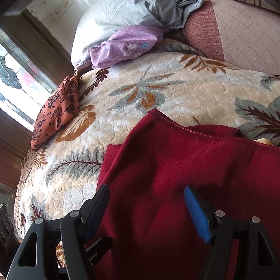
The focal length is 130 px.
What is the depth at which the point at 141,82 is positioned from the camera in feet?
0.935

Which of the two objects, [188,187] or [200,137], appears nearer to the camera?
[188,187]

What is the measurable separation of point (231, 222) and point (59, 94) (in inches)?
18.64

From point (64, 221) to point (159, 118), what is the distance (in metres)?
0.137

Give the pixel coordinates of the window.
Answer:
(4,75)

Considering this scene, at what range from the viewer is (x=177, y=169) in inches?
5.30

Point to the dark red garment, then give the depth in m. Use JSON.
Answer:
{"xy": [187, 163], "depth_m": 0.133}

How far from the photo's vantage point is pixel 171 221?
0.363ft

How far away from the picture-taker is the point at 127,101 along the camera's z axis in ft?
0.906

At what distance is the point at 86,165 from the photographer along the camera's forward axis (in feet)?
0.750

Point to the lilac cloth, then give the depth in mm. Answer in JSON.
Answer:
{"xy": [126, 47], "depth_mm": 276}

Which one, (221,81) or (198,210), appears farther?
(221,81)

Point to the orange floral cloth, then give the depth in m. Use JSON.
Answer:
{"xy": [57, 114], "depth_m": 0.339}

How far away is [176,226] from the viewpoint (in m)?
0.106

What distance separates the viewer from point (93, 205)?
80mm

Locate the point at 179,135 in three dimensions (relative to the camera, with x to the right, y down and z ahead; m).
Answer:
(0.044, -0.006, 0.146)

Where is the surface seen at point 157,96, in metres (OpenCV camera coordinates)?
(0.033, -0.085, 0.248)

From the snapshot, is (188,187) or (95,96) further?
(95,96)

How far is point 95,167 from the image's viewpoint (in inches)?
8.58

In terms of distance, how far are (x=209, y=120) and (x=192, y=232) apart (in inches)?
5.94

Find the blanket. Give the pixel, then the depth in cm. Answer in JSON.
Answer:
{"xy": [165, 86], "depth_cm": 25.1}
